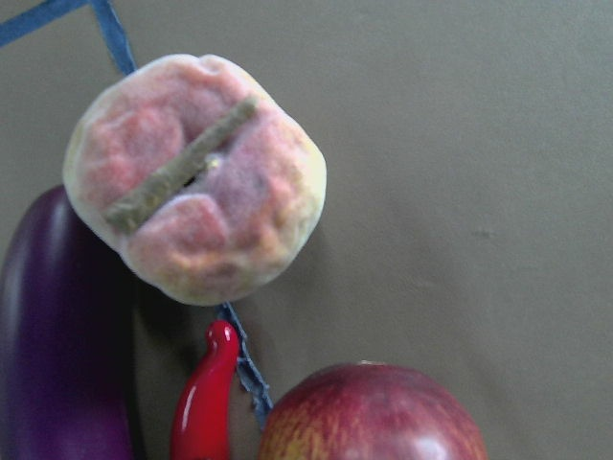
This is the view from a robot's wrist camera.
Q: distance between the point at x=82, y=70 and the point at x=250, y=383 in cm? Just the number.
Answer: 15.3
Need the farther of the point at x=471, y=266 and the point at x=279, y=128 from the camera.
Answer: point at x=471, y=266
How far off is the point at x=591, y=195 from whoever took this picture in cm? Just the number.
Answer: 17.3
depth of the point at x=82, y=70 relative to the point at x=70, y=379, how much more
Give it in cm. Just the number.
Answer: 4.1
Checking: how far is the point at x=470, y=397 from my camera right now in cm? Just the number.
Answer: 17.4
